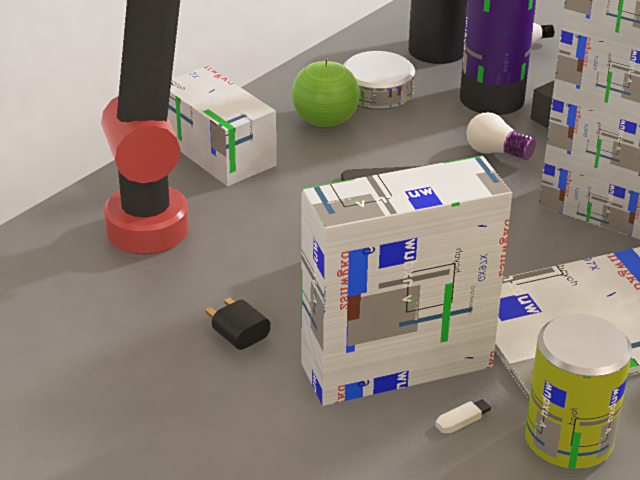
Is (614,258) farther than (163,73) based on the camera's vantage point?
Yes

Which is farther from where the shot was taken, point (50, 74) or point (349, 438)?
point (50, 74)

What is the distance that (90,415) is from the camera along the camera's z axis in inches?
45.59

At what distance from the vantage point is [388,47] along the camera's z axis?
1694 mm

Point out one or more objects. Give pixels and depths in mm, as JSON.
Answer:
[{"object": "plug", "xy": [239, 323], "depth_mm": 1221}, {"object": "bulb", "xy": [498, 137], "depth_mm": 1467}]

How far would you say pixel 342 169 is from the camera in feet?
4.821

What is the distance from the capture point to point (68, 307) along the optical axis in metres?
1.275

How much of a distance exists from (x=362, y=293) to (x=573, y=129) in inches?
13.95

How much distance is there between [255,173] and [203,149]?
0.200 feet

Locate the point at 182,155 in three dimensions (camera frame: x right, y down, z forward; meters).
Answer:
(-0.151, -0.092, 1.489)

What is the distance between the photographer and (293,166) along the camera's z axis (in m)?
1.473

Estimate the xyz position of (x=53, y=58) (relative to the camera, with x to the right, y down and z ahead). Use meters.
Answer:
(-0.306, -0.209, 1.564)

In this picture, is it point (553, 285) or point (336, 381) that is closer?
point (336, 381)

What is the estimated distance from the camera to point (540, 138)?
60.02 inches

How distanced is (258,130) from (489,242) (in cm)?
38.6

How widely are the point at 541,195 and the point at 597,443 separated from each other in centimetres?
37.7

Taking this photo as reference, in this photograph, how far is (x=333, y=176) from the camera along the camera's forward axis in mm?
1458

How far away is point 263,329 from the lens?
123.3 centimetres
